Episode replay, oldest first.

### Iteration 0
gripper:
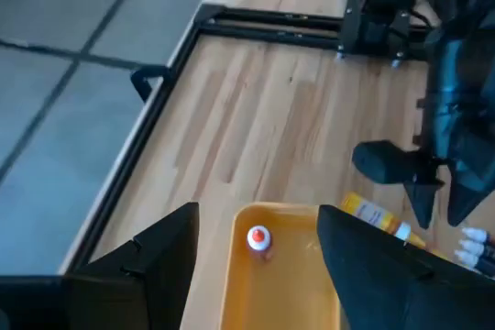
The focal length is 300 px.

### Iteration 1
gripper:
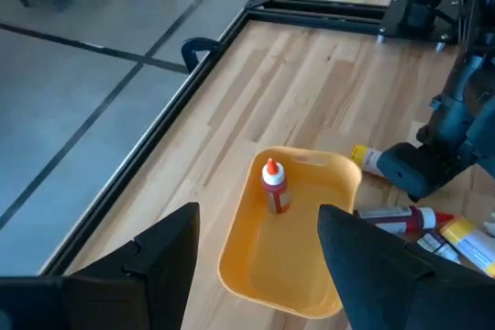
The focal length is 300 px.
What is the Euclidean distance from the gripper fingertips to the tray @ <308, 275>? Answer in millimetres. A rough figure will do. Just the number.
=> 325
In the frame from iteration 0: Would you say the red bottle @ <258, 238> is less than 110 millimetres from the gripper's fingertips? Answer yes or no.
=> No.
